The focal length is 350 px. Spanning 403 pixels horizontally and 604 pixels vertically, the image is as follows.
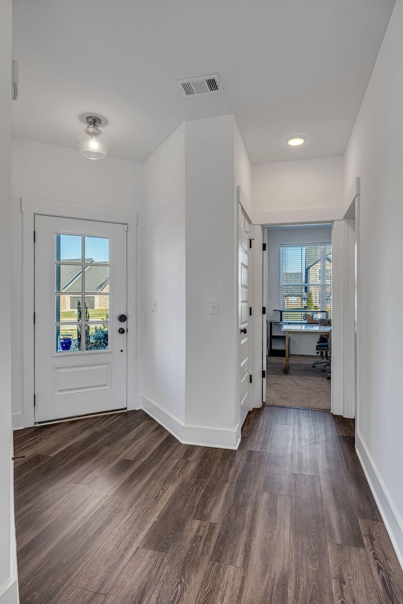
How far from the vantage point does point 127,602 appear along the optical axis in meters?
1.39

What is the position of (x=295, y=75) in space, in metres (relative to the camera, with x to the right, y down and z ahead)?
(0.62, -1.50, 2.35)

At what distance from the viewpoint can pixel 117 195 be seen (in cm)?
368

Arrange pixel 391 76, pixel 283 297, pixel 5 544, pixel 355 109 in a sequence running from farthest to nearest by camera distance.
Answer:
pixel 283 297, pixel 355 109, pixel 391 76, pixel 5 544

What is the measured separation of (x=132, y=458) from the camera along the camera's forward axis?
2.64 meters

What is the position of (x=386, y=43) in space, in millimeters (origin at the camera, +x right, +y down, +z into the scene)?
(1009, -1410, 1932)

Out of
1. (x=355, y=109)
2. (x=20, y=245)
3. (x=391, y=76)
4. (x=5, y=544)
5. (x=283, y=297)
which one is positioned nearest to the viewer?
(x=5, y=544)

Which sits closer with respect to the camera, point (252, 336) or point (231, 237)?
point (231, 237)

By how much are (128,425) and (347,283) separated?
98.9 inches

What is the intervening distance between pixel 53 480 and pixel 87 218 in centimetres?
233

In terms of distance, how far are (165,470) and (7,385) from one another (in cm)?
150

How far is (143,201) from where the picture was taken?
3771mm

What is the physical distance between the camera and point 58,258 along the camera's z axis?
11.2 ft

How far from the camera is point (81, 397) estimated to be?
3.53m

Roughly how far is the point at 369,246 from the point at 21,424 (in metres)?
3.24

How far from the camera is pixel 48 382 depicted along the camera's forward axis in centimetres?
336

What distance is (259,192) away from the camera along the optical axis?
12.5 ft

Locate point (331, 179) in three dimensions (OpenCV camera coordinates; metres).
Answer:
(1.32, -1.25, 3.61)

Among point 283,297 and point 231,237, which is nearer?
point 231,237

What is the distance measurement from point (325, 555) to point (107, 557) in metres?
1.02

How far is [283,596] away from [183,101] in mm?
2976

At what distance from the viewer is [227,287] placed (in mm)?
2859
